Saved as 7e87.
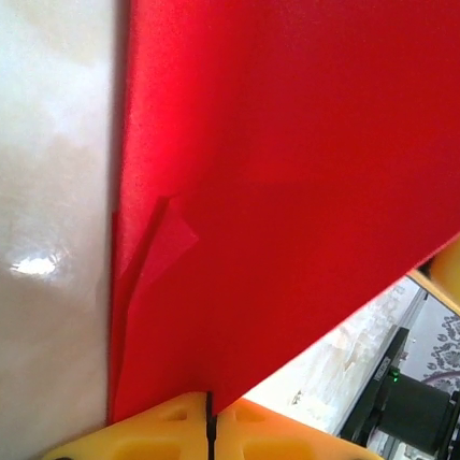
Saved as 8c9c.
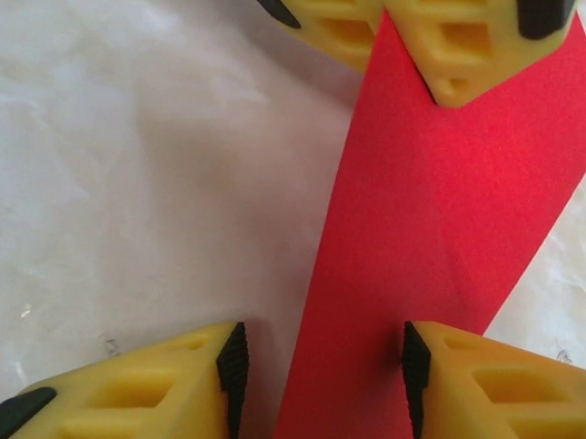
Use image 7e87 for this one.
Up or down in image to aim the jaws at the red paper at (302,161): up
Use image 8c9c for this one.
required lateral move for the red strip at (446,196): right
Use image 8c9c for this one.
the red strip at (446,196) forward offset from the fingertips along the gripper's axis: 2.9 cm
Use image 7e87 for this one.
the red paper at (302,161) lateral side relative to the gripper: right
